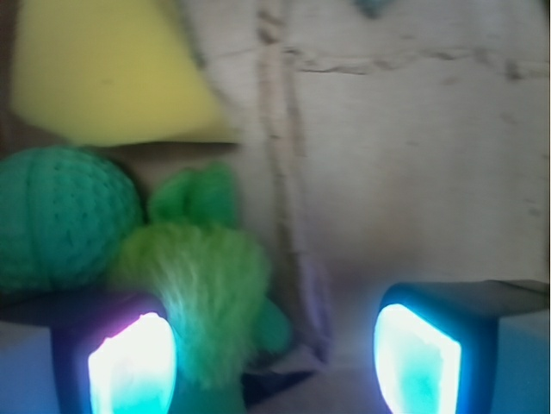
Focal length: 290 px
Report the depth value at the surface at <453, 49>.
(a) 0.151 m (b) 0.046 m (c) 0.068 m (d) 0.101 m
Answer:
(d) 0.101 m
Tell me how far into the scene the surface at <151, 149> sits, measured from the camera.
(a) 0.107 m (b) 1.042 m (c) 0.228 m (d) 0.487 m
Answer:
(a) 0.107 m
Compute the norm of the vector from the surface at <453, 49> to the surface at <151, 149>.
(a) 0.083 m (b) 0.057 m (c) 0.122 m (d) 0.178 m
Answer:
(c) 0.122 m
